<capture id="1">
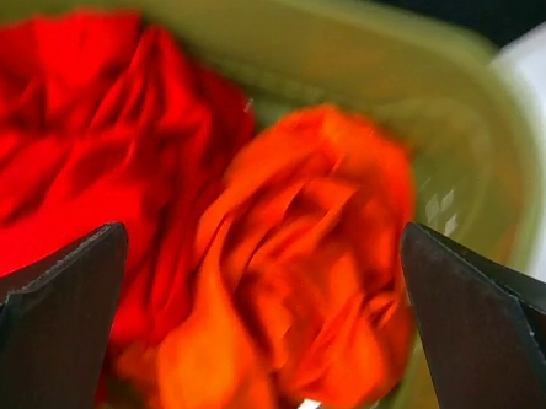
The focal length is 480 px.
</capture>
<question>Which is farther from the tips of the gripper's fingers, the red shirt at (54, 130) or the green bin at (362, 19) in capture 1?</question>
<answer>the red shirt</answer>
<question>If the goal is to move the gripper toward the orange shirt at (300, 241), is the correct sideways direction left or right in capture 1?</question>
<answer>right</answer>
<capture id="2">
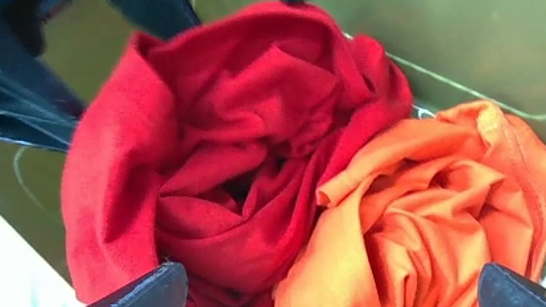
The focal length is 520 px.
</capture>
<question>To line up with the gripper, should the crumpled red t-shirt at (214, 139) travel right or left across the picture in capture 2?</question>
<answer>right</answer>
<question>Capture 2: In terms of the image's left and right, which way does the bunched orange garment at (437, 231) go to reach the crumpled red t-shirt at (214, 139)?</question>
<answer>left</answer>
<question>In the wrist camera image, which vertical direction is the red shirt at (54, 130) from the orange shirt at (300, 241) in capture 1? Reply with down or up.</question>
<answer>up</answer>
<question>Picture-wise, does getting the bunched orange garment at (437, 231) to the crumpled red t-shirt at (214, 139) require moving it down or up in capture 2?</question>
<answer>up</answer>
